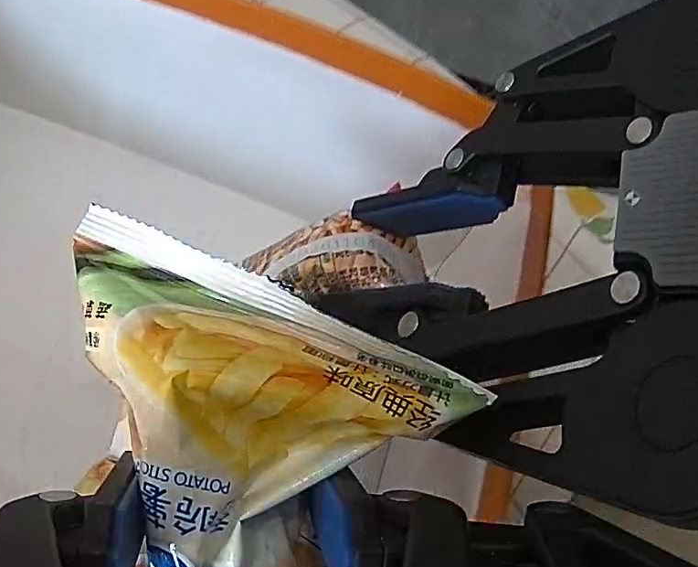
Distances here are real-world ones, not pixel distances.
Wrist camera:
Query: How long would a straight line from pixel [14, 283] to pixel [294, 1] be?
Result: 25.9 centimeters.
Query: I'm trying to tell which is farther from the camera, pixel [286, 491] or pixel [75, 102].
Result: Pixel [75, 102].
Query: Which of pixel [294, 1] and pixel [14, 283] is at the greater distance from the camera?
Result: Pixel [294, 1].
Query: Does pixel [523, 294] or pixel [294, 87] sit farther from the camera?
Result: Pixel [294, 87].
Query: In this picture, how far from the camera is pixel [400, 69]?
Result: 25.7 centimeters.
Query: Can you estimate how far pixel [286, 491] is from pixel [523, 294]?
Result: 13.8 centimeters.
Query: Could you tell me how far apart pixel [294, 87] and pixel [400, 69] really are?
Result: 4.8 centimeters.
